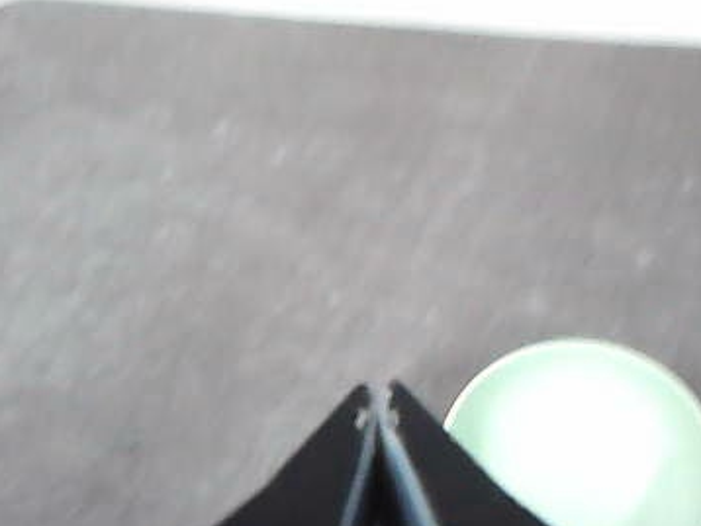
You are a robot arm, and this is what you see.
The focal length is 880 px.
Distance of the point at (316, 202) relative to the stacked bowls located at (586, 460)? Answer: 30.3 centimeters
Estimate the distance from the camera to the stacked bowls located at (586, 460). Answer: 51.6 centimeters
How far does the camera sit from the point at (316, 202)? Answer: 70.9 centimeters
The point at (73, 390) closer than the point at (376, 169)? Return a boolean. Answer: True
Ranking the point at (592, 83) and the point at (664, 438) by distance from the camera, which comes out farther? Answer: The point at (592, 83)
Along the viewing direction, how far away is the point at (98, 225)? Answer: 74.2 centimeters
